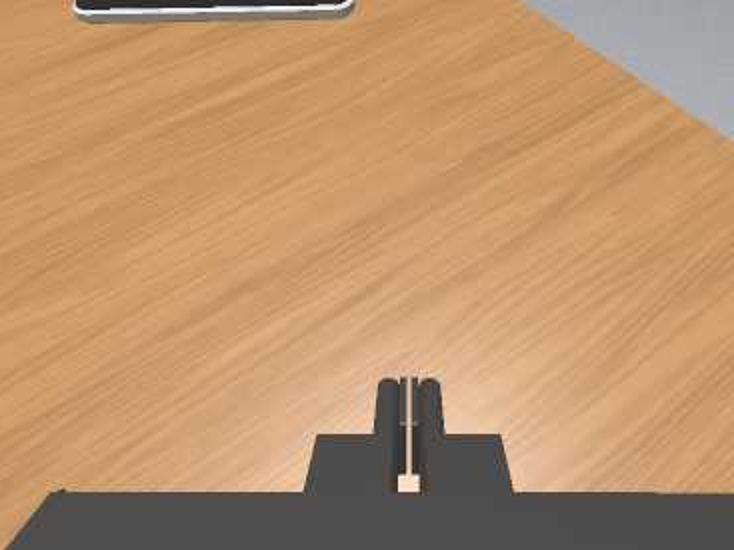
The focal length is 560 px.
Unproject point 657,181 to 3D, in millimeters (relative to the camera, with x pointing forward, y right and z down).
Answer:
(231, 124, -40)

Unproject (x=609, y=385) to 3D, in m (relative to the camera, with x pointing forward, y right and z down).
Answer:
(0.185, 0.082, 0.037)

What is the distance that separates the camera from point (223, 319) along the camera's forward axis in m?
0.212

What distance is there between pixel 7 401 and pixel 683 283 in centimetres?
24.3

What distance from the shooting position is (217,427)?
7.49 inches

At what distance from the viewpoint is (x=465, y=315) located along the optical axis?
0.670 feet

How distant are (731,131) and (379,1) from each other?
4.631 feet

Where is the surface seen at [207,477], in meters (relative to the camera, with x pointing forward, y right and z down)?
(0.182, -0.049, 0.062)

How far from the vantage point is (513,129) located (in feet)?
0.834

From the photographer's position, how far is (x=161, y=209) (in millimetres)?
244

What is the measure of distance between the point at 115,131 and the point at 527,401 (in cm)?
22.2

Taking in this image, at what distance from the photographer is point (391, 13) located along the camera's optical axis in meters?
0.312

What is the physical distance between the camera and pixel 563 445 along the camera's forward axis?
17.6 cm

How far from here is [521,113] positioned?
260mm

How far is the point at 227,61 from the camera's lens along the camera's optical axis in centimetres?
29.7
